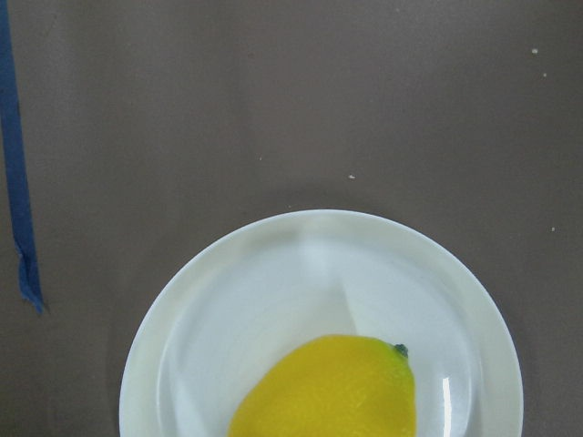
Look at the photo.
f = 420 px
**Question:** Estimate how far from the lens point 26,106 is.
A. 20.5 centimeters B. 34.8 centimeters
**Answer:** A

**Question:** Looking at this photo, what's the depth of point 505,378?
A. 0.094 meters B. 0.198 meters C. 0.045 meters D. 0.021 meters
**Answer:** B

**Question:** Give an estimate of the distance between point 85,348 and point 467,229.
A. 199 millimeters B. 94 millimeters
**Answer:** A

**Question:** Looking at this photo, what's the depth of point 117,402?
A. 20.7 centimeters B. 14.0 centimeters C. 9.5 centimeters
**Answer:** A

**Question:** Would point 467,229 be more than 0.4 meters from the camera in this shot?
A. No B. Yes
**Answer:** A

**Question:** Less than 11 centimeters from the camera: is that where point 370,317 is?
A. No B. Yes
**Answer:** A

